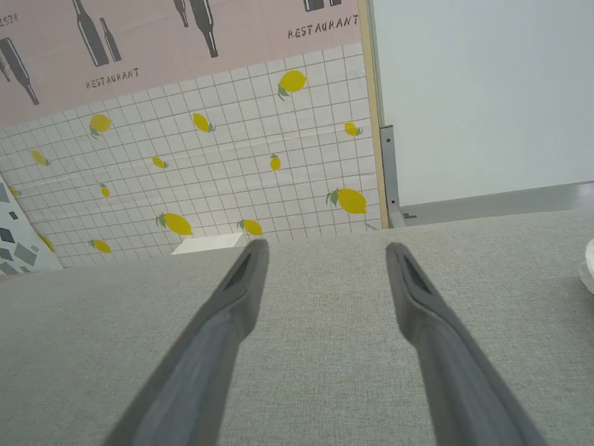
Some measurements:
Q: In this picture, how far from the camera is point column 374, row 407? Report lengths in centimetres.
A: It's 19.5 cm away.
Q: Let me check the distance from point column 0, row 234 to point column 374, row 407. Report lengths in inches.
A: It comes to 63.8 in.
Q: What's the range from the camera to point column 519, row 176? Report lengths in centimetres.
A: The camera is 96.7 cm from point column 519, row 176.
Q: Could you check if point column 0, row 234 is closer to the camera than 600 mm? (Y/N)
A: N
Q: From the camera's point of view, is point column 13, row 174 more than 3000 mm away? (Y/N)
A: N
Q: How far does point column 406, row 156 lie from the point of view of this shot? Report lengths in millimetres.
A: Close to 1003 mm.
